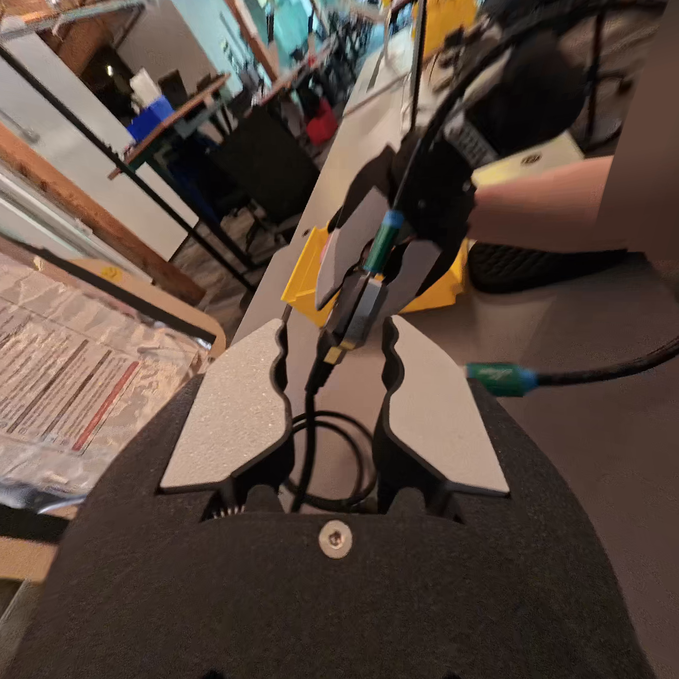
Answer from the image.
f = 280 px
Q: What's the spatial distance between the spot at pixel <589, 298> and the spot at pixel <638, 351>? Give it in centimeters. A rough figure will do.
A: 8 cm
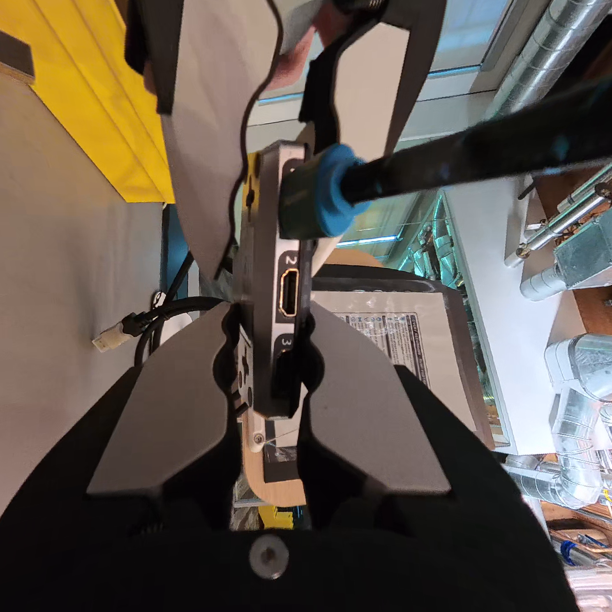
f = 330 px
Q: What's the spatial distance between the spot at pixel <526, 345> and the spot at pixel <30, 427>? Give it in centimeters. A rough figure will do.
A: 325 cm
